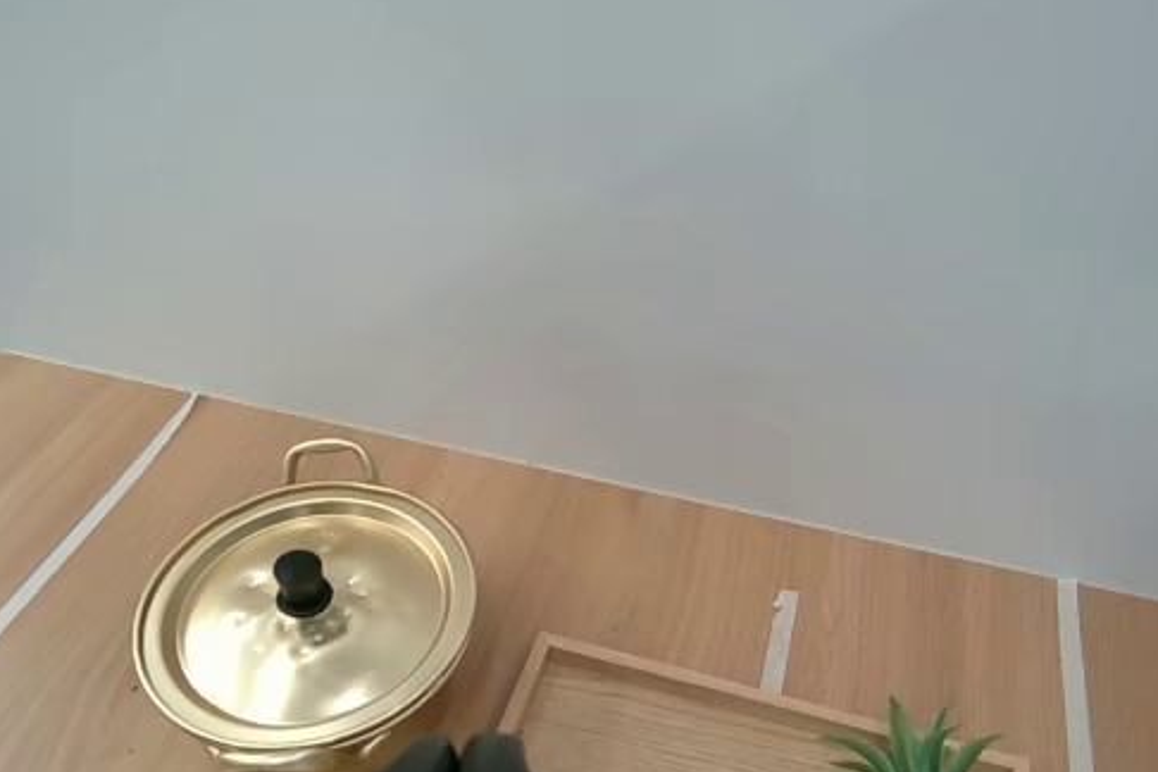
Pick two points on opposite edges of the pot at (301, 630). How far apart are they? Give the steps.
Actual size ≈ 16.5 cm
Opposite edges: (201, 739), (430, 510)
Size in the image = √((430 − 201)² + (739 − 510)²) = 324 px
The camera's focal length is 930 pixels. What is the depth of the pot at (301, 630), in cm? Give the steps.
Distance from the camera = focal length × actual size / size in the image = 930 × 16.5 / 324 = 47.4 cm
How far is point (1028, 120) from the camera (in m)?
0.389
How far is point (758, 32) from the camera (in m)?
0.395
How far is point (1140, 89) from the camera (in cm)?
36.9
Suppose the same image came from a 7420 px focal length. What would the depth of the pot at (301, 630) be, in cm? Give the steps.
Distance from the camera = focal length × actual size / size in the image = 7420 × 16.5 / 324 = 377.9 cm
